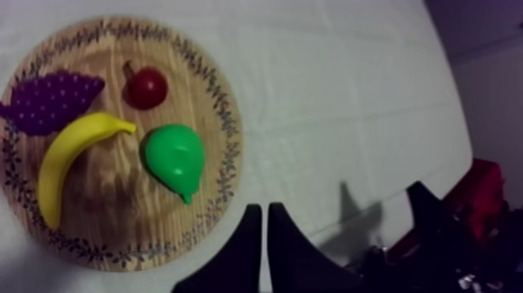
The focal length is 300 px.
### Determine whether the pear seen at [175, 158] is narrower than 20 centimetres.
yes

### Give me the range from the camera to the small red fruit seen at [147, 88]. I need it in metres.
0.325 metres

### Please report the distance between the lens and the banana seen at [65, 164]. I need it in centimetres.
27.5 centimetres

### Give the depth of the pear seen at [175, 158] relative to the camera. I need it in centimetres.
31.8 centimetres

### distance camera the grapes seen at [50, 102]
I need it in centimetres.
25.9 centimetres

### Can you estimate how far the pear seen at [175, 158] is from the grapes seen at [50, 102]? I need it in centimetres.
15.4 centimetres

